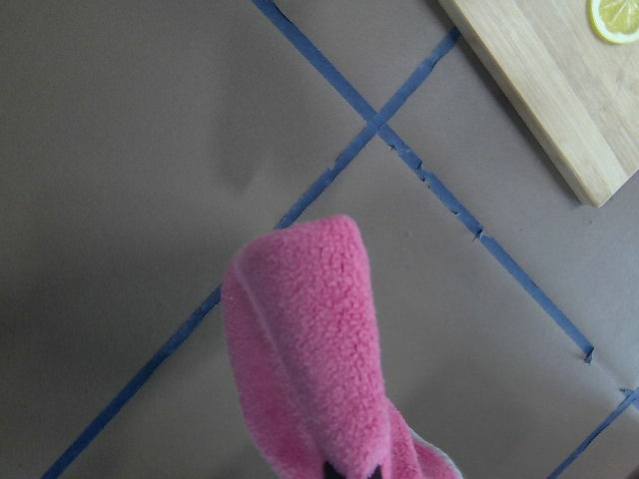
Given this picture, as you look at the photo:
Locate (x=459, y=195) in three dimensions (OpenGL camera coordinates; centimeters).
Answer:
(10.9, 3.7, -36.4)

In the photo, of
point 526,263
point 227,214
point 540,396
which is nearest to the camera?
point 227,214

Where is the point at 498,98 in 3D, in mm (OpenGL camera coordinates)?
(134, 108, -349)

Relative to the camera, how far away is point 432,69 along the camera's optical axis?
0.33 meters

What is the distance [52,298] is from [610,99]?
43.3 cm

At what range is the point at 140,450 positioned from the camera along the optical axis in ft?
1.19

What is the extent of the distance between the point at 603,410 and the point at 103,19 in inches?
21.63

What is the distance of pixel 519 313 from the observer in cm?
40.9

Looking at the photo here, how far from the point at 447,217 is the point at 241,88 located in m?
0.18

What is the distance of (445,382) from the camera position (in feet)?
1.35

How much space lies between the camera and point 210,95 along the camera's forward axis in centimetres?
30.4

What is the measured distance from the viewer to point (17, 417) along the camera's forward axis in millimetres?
335

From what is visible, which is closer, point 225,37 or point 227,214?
point 225,37

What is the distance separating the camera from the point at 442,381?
0.41 metres

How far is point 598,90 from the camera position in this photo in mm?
349

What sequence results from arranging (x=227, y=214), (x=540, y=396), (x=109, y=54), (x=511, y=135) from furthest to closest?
(x=540, y=396), (x=511, y=135), (x=227, y=214), (x=109, y=54)

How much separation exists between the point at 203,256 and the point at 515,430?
0.34 m

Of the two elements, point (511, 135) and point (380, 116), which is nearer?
point (380, 116)

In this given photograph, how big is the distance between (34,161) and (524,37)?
33.8cm

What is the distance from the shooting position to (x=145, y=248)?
0.32m

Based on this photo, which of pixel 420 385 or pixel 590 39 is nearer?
pixel 590 39

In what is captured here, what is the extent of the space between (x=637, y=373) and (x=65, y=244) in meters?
0.53

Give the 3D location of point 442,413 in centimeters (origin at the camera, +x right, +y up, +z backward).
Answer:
(11.1, -15.6, -42.1)
